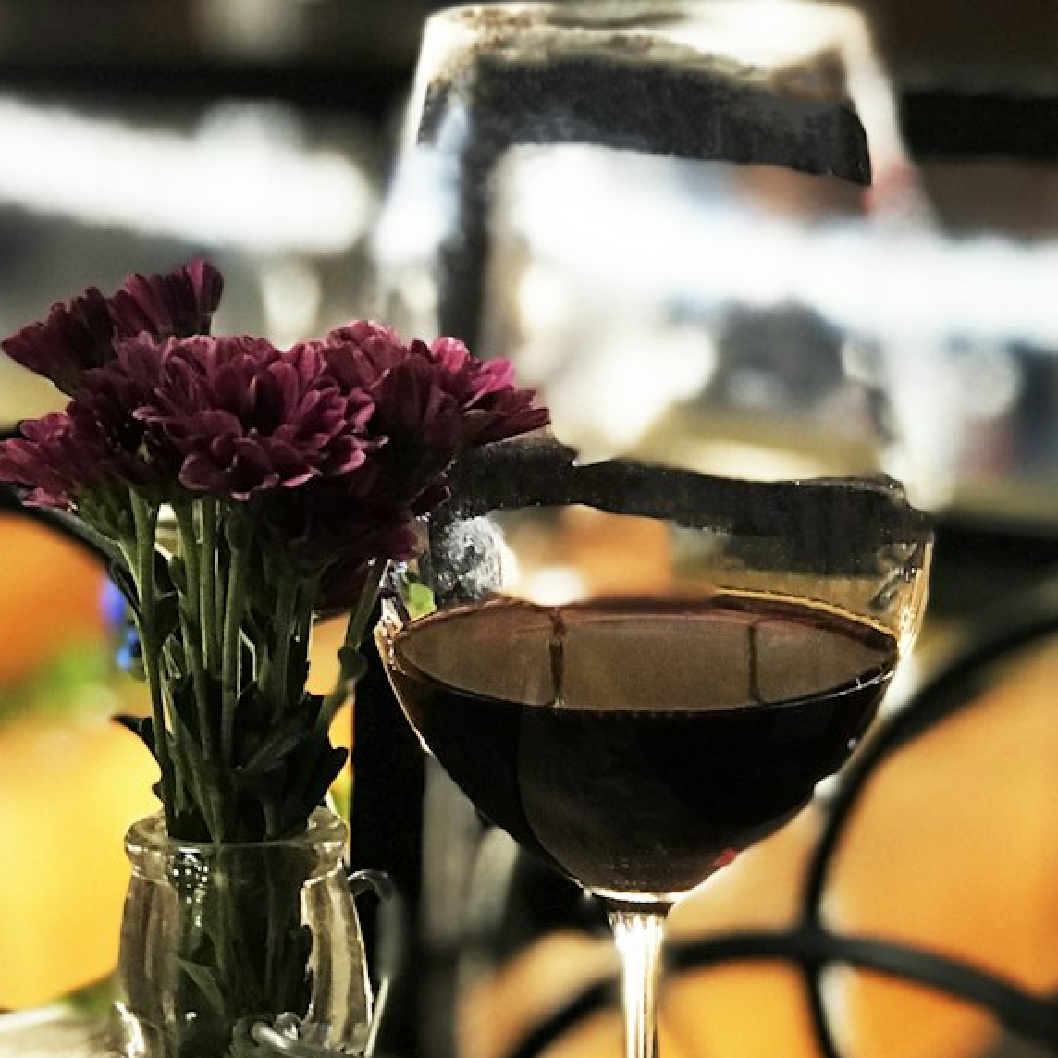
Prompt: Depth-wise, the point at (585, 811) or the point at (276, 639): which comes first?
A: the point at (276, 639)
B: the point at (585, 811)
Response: A: the point at (276, 639)

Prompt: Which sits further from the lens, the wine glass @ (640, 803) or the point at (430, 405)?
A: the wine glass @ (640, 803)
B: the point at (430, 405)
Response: A: the wine glass @ (640, 803)

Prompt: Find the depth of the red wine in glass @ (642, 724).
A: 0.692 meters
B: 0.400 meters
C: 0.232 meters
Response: A: 0.692 meters

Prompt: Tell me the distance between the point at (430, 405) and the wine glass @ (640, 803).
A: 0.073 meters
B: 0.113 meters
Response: B: 0.113 meters

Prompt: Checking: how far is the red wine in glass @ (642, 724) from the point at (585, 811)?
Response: 0.020 meters

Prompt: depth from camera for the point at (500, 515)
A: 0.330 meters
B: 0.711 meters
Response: B: 0.711 meters

